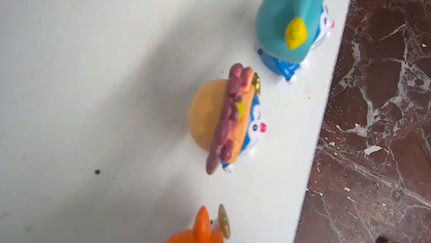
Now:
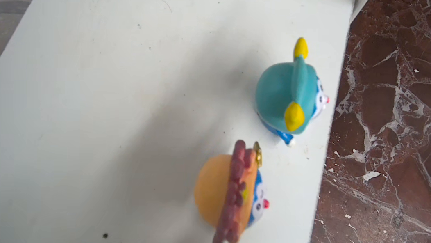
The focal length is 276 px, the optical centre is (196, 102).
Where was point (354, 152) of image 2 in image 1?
[356, 127]
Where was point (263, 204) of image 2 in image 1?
[260, 127]
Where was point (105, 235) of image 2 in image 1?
[96, 171]
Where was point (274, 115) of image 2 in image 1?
[275, 38]
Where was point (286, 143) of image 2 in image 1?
[287, 79]
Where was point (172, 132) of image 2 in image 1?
[168, 71]
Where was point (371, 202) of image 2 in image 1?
[371, 176]
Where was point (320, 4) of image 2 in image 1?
out of view
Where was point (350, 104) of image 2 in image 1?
[354, 78]
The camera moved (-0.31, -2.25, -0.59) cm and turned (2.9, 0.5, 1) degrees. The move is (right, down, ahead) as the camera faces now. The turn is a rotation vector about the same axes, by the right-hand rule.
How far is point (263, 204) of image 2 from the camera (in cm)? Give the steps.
In image 1: (260, 127)
Lens distortion: small, but non-square pixels can throw off triangulation
Depth by eye ≈ 10.2 cm
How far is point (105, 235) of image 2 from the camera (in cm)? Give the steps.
In image 1: (96, 171)
Lens distortion: small, but non-square pixels can throw off triangulation
Depth by eye ≈ 13.5 cm
